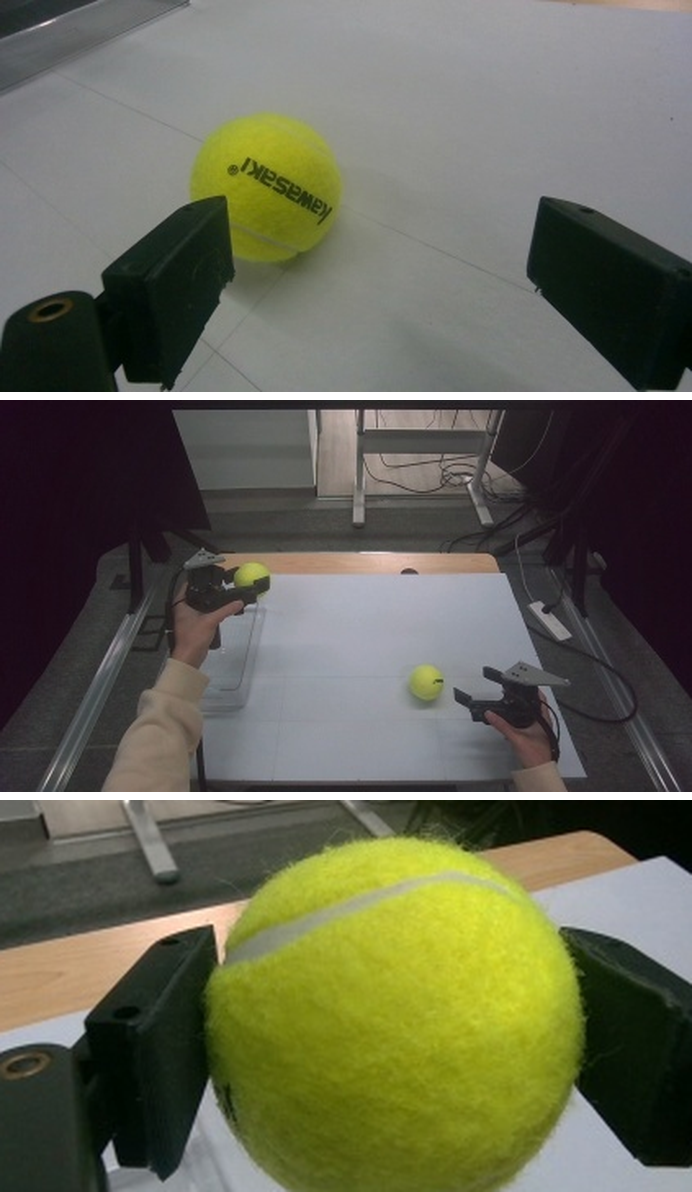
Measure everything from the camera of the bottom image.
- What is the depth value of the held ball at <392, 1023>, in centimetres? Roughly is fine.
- ~7 centimetres
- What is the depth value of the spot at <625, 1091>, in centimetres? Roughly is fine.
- ~9 centimetres
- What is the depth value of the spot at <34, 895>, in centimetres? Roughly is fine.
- ~140 centimetres
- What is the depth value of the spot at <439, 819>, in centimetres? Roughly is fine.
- ~202 centimetres
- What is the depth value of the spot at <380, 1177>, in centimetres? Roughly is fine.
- ~8 centimetres
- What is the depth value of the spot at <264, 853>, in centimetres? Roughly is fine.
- ~171 centimetres
